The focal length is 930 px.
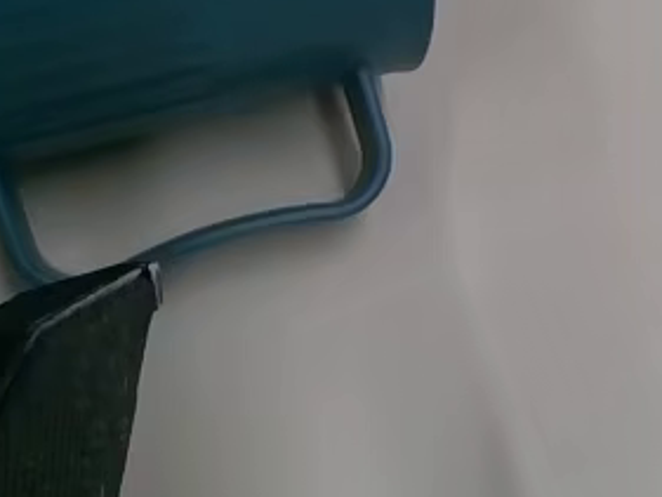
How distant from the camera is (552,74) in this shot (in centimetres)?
18.4

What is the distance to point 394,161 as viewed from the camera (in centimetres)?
17.4

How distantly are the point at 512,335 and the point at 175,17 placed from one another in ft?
0.258

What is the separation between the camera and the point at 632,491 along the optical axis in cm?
15.5

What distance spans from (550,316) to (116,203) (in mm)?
79

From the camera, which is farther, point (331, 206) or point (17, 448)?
point (331, 206)

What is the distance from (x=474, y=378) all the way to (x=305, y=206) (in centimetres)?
4.2

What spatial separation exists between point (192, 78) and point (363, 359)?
0.182 ft

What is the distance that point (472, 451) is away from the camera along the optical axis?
158 millimetres

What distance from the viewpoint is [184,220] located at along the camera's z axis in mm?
165

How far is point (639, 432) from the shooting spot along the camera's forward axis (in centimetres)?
15.9

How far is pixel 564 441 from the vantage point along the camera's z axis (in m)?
0.158

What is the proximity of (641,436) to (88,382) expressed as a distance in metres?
0.107

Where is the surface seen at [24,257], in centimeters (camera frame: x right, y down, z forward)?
(-4.8, 0.1, 15.2)

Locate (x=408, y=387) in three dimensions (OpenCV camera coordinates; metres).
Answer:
(0.014, 0.024, 0.161)

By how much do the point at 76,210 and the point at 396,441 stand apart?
0.067 meters

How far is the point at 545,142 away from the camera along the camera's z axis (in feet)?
0.584

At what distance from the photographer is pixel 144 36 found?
0.444 ft

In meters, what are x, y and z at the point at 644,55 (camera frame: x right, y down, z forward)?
(0.065, -0.040, 0.186)
